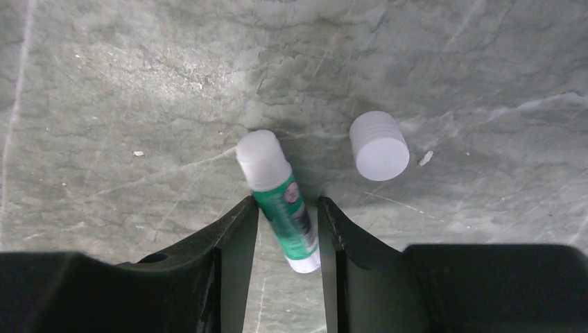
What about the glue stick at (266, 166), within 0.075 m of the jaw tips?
yes
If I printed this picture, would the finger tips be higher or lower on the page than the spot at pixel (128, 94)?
The finger tips are lower in the picture.
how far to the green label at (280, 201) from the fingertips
Approximately 0.021 m.
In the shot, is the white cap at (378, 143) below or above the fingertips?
The white cap at (378, 143) appears above the fingertips in the shot.
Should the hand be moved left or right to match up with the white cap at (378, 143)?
The answer is right.
